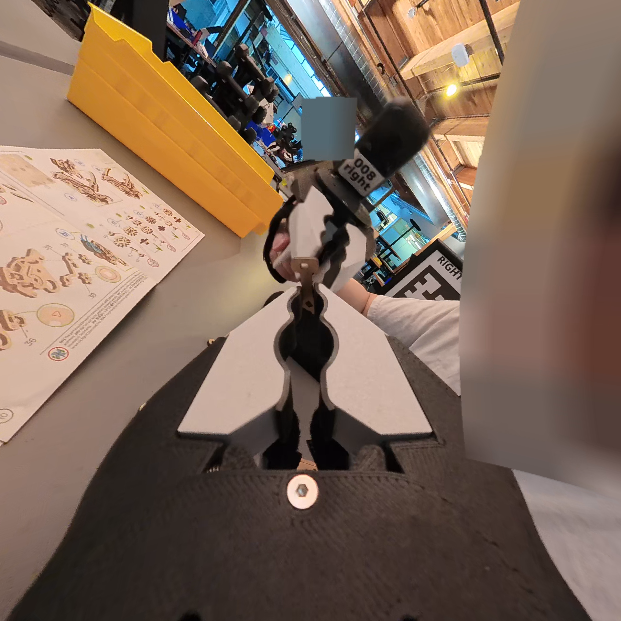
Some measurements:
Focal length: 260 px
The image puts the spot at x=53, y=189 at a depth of 0.2m.
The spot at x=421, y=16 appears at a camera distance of 3.8m.
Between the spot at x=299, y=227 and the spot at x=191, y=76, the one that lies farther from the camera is the spot at x=191, y=76.
